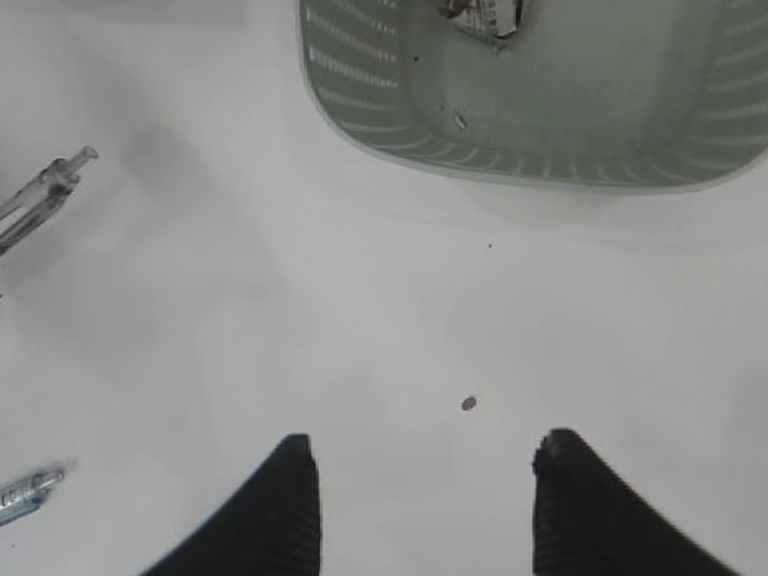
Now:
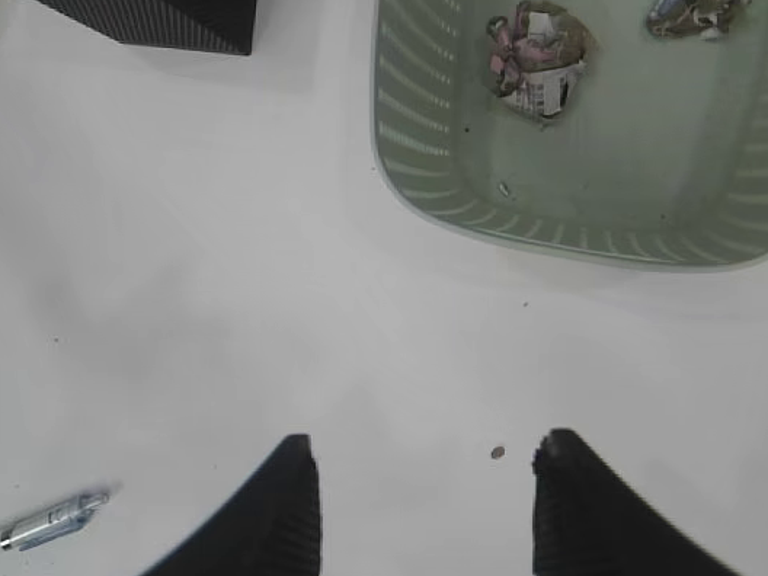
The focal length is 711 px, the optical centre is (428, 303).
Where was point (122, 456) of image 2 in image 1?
[75, 431]
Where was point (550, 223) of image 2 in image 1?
[511, 154]
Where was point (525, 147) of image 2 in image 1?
[481, 74]
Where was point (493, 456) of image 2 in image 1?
[465, 407]
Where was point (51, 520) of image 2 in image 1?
[5, 502]
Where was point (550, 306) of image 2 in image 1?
[516, 244]
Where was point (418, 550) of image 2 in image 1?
[393, 507]
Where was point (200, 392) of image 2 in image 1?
[151, 358]
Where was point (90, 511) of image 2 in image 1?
[46, 490]
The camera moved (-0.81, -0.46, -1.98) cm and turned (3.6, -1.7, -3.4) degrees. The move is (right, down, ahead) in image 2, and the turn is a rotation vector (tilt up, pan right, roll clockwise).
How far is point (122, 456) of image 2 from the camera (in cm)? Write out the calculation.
In image 1: (75, 431)
Lens distortion: small
Without the rotation = (75, 431) rotated by (-3.6, 1.7, 3.4) degrees = (89, 455)
Shift in x = 89 - 122 = -33 px
Pixels from centre = 89 - 428 = -339 px
Depth = (focal length × move right - pixels from centre × move ahead) / shift = (711 × (-0.81) - (-339) × (-1.98)) / (-33) = (-575.91 - 671.22) / (-33) = -1247.13 / (-33) = 37.8 cm
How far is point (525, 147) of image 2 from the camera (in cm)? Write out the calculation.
In image 1: (481, 74)
Lens distortion: small
Without the rotation = (481, 74) rotated by (-3.6, 1.7, 3.4) degrees = (513, 126)
Shift in y = 126 - 147 = -21 px
Pixels from centre = 126 - 303 = -177 px
Depth = (focal length × move down - pixels from centre × move ahead) / shift = (711 × (-0.46) - (-177) × (-1.98)) / (-21) = (-327.06 - 350.46) / (-21) = -677.52 / (-21) = 32.3 cm
